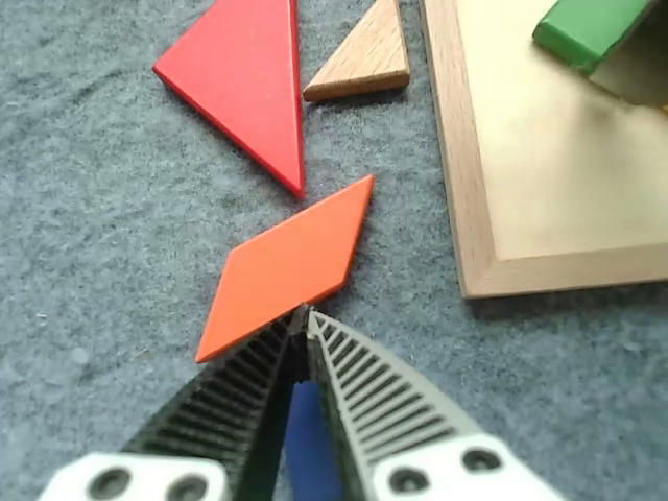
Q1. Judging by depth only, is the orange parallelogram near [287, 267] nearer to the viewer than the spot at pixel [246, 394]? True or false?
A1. False

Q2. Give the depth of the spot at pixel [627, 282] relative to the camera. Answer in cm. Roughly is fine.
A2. 13 centimetres from the camera.

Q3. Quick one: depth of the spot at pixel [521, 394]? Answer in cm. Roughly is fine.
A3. Roughly 13 centimetres from the viewpoint.

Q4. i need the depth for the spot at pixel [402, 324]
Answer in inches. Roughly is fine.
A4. Approximately 6 inches.

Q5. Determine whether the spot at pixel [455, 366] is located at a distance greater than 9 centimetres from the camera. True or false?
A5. True

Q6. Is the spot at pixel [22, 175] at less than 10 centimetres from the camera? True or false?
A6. False

